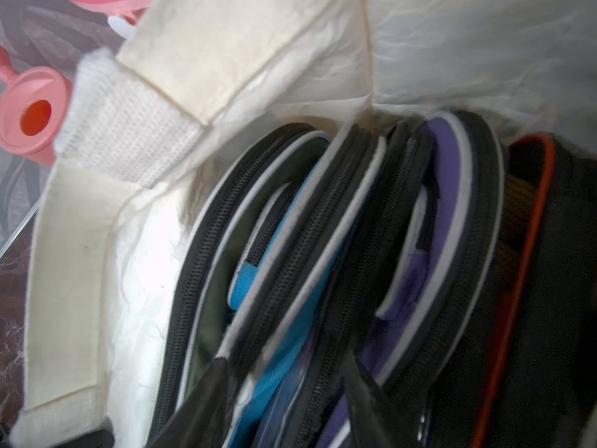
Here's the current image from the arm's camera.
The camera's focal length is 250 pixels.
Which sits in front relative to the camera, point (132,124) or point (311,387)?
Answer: point (132,124)
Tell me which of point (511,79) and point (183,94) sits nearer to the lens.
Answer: point (183,94)
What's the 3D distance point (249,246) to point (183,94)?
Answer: roughly 6.5 centimeters
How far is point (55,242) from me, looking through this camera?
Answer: roughly 10.0 centimeters
